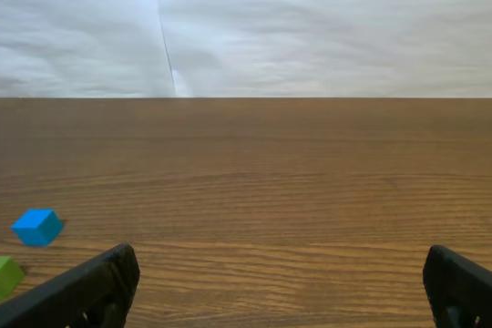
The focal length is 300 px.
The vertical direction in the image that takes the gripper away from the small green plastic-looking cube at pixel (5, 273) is up.
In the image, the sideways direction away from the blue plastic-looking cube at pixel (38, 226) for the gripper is right.
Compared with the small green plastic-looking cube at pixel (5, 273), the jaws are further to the right in the image.
